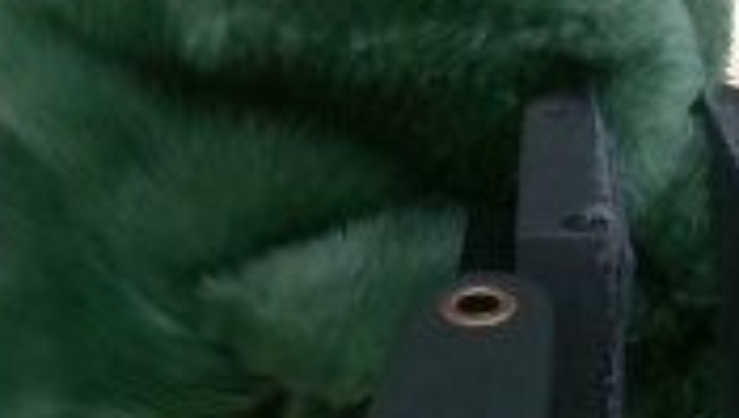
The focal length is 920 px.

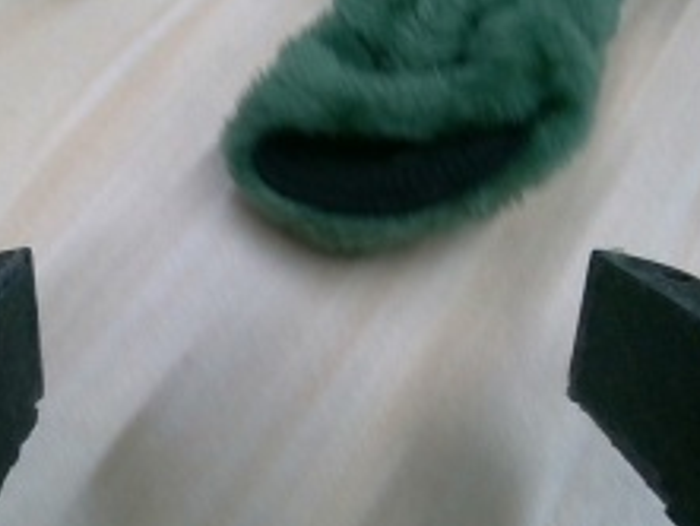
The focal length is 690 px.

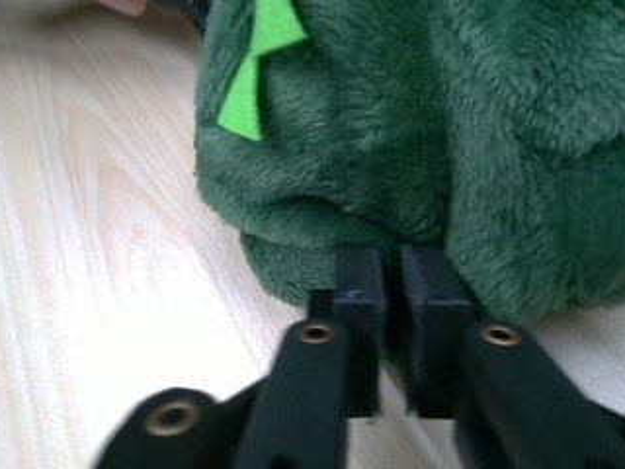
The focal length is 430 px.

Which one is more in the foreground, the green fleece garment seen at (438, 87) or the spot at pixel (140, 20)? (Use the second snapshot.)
The green fleece garment seen at (438, 87).

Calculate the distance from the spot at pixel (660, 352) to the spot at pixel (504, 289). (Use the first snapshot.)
1.4 inches.

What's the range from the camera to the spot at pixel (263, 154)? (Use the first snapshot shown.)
4.4 inches.

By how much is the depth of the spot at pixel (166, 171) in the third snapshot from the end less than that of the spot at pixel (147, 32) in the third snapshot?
3.6 inches.

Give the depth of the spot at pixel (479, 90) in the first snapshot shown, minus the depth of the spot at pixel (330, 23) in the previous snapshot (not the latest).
-1.4 inches.

